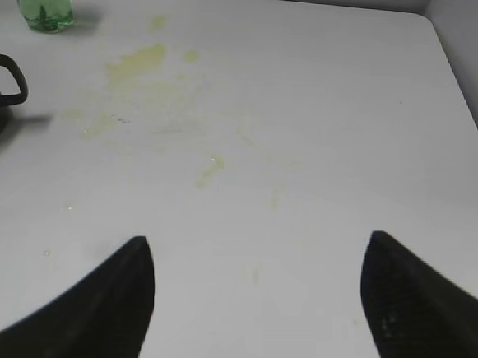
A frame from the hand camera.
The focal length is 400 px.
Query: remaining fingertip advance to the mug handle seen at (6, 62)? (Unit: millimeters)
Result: about 296 millimeters
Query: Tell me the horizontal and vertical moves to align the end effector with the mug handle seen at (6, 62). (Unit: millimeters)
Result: 230 millimeters left and 19 millimeters up
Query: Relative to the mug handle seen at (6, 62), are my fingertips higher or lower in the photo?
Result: lower
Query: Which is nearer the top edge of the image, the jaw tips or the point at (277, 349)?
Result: the jaw tips
